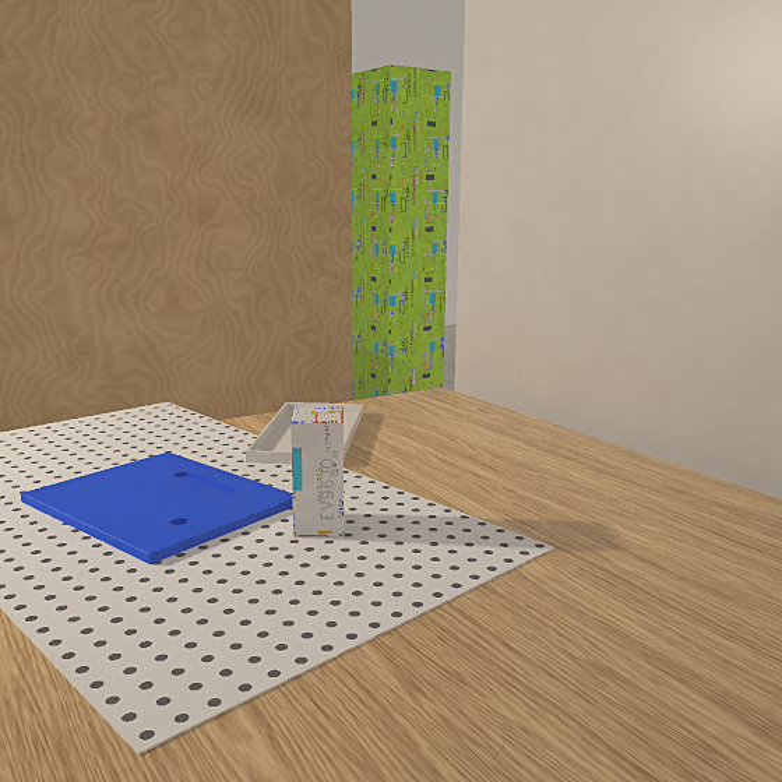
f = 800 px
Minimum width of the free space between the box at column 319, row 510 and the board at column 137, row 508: 1.4 centimetres
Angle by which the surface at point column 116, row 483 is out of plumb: 90°
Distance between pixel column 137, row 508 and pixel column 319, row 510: 15.9 centimetres
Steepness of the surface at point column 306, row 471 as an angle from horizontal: 90°
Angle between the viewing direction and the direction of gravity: 76°
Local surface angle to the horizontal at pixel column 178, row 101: 90°
